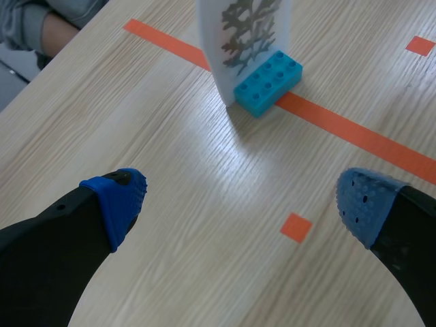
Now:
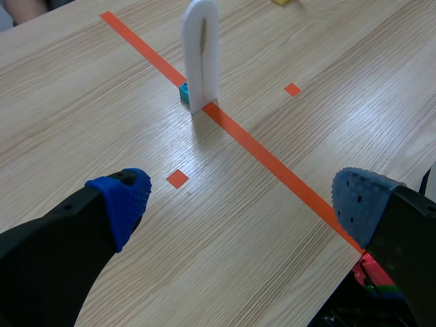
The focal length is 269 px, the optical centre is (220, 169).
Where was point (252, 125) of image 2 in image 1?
[378, 119]
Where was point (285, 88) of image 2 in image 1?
[409, 47]
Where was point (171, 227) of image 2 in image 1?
[309, 304]
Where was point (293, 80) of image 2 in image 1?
[417, 31]
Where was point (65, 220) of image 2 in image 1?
on the gripper
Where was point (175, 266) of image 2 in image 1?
out of view
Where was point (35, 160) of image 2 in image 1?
hidden
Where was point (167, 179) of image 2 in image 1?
[280, 231]
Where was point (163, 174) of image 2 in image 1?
[272, 225]
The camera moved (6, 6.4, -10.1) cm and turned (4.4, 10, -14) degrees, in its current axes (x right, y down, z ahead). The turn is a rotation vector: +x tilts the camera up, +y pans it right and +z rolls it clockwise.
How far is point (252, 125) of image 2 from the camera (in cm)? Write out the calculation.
Same point in image 1: (378, 119)
Lens distortion: small
Without the rotation = (378, 119) rotated by (-4.4, -10, 14) degrees = (324, 174)
Shift in x = 324 - 252 = 72 px
Pixels from centre = 324 - 220 = 104 px
Depth = (focal length * move right - pixels from centre * move ahead) / shift = (269 * 6 - 104 * (-10.1)) / 72 = (1614 - (-1050.4)) / 72 = 2664.4 / 72 = 37.0 cm
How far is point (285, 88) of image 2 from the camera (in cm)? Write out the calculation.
Same point in image 1: (409, 47)
Lens distortion: small
Without the rotation = (409, 47) rotated by (-4.4, -10, 14) degrees = (361, 119)
Shift in x = 361 - 285 = 76 px
Pixels from centre = 361 - 220 = 141 px
Depth = (focal length * move right - pixels from centre * move ahead) / shift = (269 * 6 - 141 * (-10.1)) / 76 = (1614 - (-1424.1)) / 76 = 3038.1 / 76 = 40.0 cm
